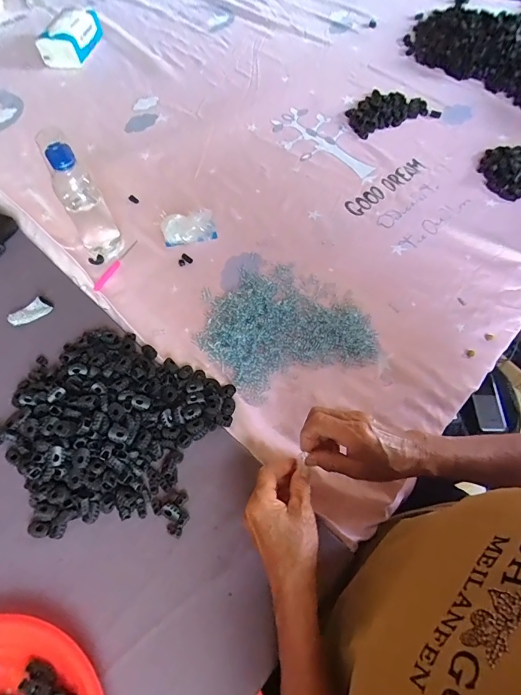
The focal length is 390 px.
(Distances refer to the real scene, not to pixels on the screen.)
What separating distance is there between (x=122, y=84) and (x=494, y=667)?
45.57 inches

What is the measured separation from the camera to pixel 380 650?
267mm

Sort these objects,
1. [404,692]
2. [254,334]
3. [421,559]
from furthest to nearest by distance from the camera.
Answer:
[254,334] → [421,559] → [404,692]

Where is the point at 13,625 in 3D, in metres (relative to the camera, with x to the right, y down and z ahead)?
(-0.228, 0.257, 0.359)

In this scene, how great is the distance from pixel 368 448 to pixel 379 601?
0.410ft

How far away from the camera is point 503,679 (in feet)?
0.615

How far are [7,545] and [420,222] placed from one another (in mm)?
733

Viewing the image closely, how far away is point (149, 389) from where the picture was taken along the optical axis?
1.581 ft

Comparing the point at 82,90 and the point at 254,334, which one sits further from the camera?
the point at 82,90

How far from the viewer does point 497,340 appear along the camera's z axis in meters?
0.552

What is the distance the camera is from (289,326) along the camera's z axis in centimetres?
55.0

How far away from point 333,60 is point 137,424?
3.080 ft

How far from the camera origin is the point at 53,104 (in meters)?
0.876

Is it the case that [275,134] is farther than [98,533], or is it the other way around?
[275,134]

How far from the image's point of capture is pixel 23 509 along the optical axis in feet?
1.417

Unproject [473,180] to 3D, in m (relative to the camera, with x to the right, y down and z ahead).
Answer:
(0.385, -0.301, 0.704)

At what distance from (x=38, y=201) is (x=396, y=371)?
0.668m

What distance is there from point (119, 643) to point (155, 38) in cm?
128.6

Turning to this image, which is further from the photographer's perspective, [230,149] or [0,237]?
[230,149]

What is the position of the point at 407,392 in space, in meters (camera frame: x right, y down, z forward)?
(0.189, 0.058, 0.502)

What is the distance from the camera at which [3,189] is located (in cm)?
70.6

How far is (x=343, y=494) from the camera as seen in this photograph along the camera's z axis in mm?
445

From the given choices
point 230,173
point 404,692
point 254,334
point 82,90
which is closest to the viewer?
point 404,692
